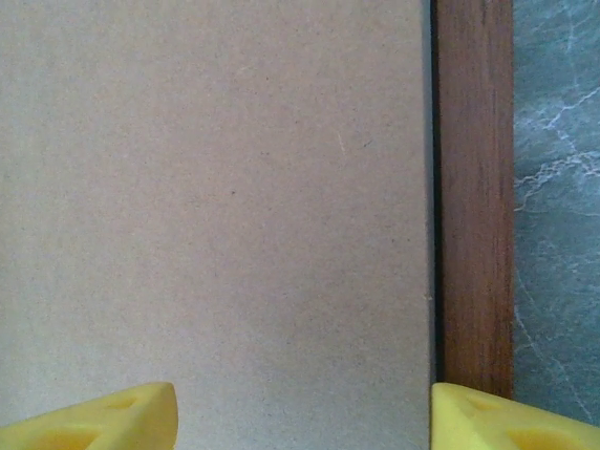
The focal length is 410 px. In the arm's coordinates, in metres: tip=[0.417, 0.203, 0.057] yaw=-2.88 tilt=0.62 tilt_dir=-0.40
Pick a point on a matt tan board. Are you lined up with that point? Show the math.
Matt tan board: at (196, 175)
Spot straight below the gripper: (341, 369)
Offset right in the picture: about -0.055 m
Offset up in the picture: about 0.055 m
Picture right, in the arm's axes = (cos(yaw), sin(yaw)) = (cos(-2.88), sin(-2.88)) = (-0.966, -0.259)
Picture up, in the arm's axes = (-sin(yaw), cos(yaw)) = (0.259, -0.966)
Move = offset right * picture right + offset up * picture up = -0.055 * (-0.966, -0.259) + 0.055 * (0.259, -0.966) = (0.067, -0.039) m
Target = tip + move = (0.417, 0.203) + (0.067, -0.039) = (0.484, 0.164) m
Distance to move = sqrt(0.067^2 + (-0.039)^2) = 0.078 m
Lined up (within 0.02 m)? 0.078 >= 0.02, so no
